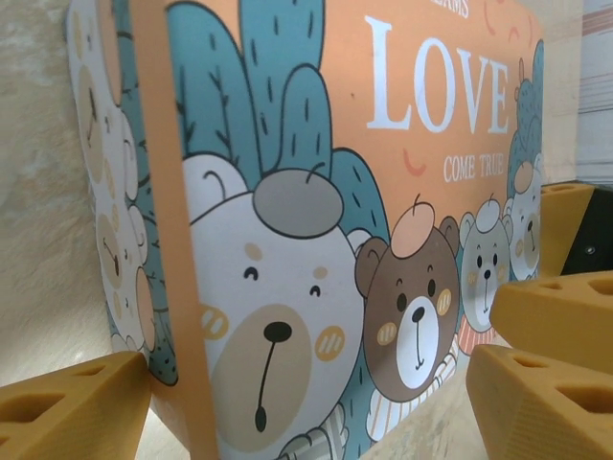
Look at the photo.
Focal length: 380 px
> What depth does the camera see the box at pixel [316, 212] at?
3.0 inches
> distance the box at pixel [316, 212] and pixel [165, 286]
1.3 inches
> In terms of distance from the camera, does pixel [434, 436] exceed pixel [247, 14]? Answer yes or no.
yes
